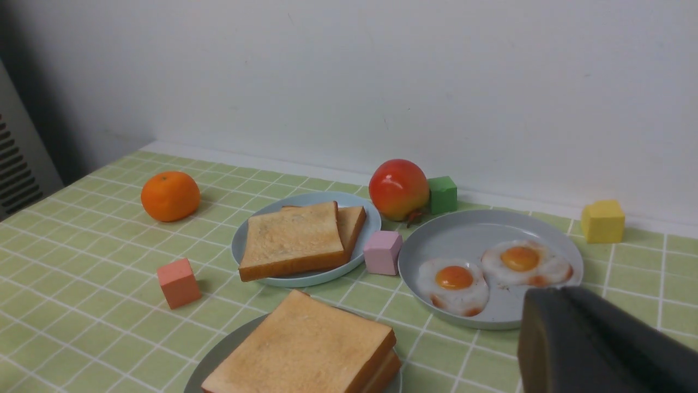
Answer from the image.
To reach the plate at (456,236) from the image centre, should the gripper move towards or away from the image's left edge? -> away from
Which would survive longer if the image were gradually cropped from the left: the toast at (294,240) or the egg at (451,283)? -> the egg
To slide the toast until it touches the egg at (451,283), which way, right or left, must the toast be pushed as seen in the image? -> right
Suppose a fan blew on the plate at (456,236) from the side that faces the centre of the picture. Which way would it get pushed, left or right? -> right
